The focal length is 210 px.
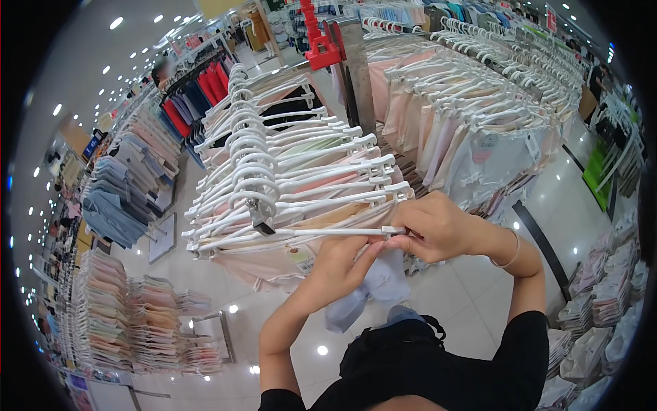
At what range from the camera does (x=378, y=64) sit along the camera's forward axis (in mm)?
427

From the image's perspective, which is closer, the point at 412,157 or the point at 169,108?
the point at 412,157

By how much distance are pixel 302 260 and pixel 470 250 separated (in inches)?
8.37

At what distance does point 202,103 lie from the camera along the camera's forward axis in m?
0.922

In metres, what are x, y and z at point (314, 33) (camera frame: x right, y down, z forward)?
(-0.028, -0.291, 0.248)

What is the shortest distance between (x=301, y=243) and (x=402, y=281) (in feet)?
0.520

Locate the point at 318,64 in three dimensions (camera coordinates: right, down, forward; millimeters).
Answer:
(-23, -249, 290)

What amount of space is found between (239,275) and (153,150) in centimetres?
224.3

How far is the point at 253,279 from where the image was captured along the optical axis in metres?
0.340

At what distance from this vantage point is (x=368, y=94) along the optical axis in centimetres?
35.3

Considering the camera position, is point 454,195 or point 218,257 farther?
point 454,195

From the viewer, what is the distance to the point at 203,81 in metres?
0.839

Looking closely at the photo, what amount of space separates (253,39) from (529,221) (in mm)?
5860

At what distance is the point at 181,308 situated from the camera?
3.073 ft

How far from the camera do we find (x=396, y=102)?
1.219 feet

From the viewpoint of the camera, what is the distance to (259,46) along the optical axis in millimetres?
3462

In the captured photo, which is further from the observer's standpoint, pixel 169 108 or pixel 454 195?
pixel 169 108

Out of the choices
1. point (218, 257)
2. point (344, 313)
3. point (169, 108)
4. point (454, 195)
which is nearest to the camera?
point (218, 257)

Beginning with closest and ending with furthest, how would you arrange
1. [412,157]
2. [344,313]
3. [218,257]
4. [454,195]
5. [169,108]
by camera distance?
1. [218,257]
2. [344,313]
3. [454,195]
4. [412,157]
5. [169,108]

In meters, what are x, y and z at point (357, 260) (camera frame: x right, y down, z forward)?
(0.027, 0.051, 0.220)

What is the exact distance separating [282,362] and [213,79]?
1310mm

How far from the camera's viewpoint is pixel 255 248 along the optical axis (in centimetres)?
26.1

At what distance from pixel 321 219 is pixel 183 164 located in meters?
2.768
